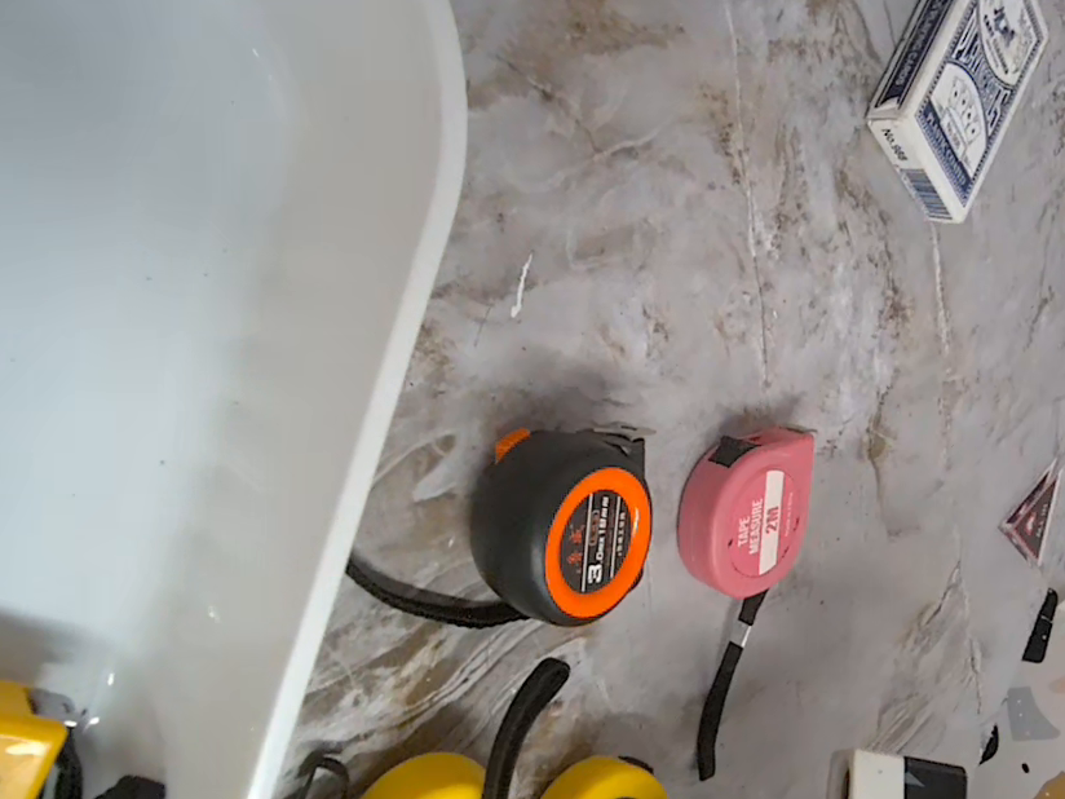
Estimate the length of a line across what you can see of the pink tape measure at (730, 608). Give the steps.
Actual size ~ 15.0 cm
Endpoints: (706, 778), (755, 435)
Size in the image = sqrt((755 - 706)**2 + (778 - 435)**2) = 346 px
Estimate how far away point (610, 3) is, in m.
0.26
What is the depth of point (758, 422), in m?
0.35
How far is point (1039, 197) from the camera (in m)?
0.45
